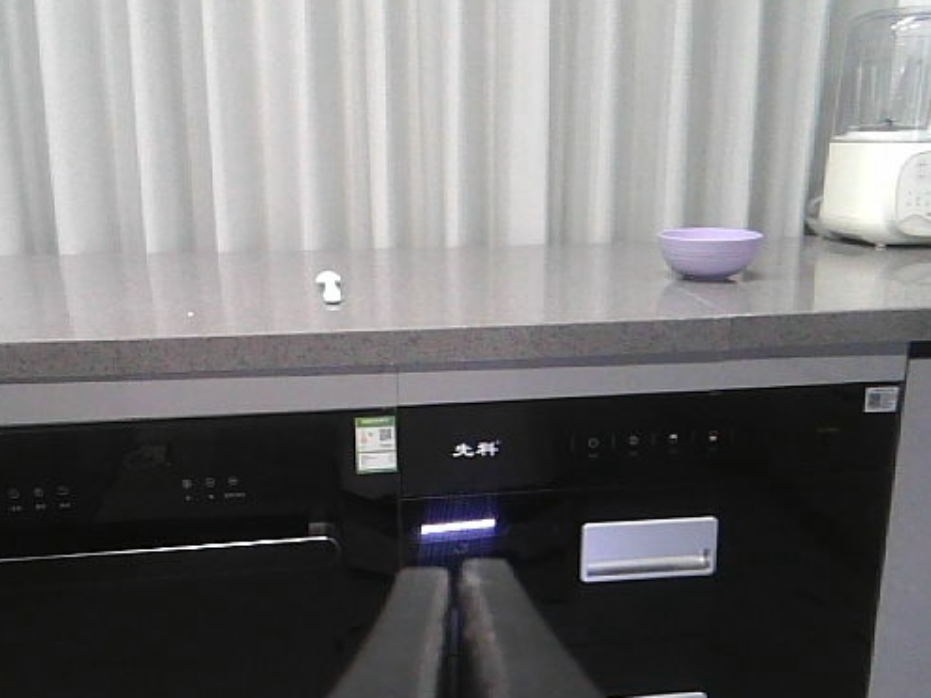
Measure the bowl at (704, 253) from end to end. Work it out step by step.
Physical size ≈ 11.3 cm
Opposite edges: (664, 253), (755, 253)
Apparent size = 755 - 664 = 91 px
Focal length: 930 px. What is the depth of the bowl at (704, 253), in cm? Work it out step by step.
Depth = focal length * physical size / apparent size = 930 * 11.3 / 91 = 115.5 cm
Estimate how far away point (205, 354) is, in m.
0.96
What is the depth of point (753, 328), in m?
1.01
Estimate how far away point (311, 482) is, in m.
1.02
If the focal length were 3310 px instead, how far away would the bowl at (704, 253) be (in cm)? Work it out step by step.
Depth = focal length * physical size / apparent size = 3310 * 11.3 / 91 = 411.0 cm
